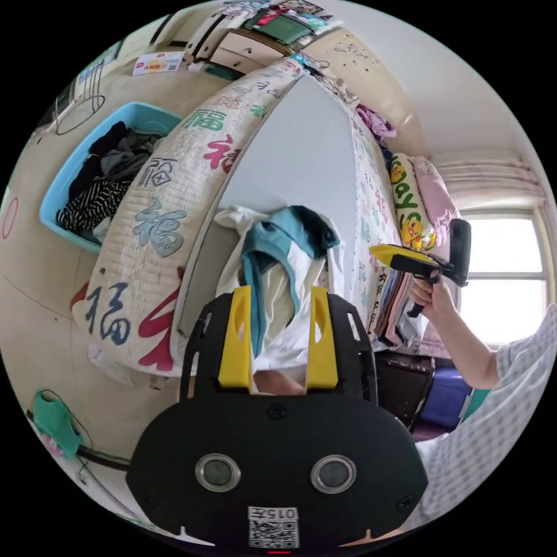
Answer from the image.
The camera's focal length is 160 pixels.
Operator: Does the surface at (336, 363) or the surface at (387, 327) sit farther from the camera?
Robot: the surface at (387, 327)
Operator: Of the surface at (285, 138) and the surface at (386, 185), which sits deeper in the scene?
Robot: the surface at (386, 185)
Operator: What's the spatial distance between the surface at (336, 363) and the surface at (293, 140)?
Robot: 48.9 cm
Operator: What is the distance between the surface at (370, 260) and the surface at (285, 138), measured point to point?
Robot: 52.2 cm
